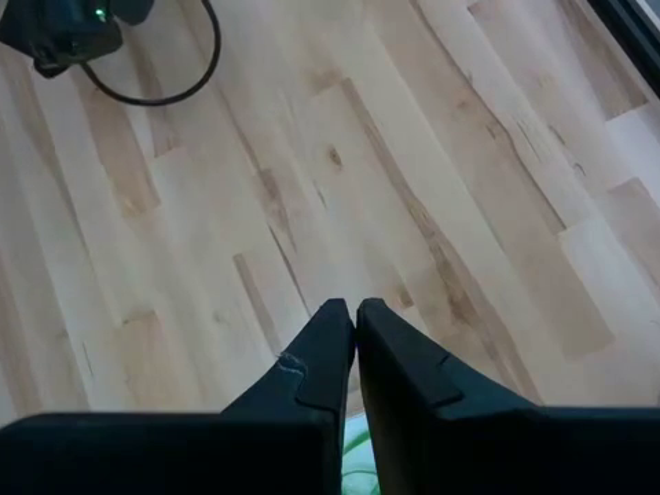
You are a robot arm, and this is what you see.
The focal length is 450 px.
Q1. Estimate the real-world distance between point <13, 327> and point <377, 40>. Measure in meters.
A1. I'd say 0.459 m.

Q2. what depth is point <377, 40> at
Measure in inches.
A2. 17.3 in or so.

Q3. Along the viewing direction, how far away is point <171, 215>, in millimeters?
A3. About 431 mm.

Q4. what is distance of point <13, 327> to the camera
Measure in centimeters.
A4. 42.9 cm or so.

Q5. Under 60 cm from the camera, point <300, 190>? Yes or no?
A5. Yes

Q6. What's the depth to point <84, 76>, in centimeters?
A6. Around 47.3 cm.

